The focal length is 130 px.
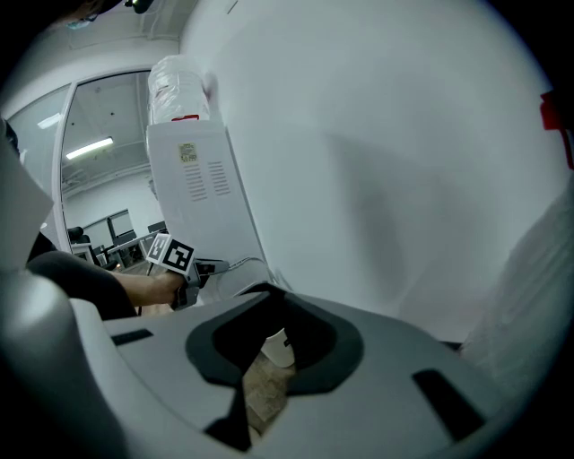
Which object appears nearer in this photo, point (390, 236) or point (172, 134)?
point (390, 236)

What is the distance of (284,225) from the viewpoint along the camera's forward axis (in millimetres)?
378

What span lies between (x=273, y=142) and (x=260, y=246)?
360mm

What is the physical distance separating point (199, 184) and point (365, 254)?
0.479 meters

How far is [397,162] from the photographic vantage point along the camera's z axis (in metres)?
0.150

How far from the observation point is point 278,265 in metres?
0.483

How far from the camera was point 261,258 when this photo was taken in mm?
521

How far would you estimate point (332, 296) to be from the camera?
340mm

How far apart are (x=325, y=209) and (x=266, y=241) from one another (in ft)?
0.882

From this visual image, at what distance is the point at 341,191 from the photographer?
231mm

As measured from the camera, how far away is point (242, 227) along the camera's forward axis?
47.2 centimetres

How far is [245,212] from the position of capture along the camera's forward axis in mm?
476

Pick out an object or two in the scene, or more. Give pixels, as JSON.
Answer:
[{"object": "container", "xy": [280, 349]}]

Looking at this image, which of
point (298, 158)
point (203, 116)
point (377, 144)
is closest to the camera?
point (377, 144)

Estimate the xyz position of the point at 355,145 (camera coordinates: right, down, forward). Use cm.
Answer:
(11.6, -13.3, 18.3)

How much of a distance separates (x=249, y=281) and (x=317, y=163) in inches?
17.65

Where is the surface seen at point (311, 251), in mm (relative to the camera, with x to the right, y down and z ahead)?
(72, 59, 338)

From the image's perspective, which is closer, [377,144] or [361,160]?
[377,144]
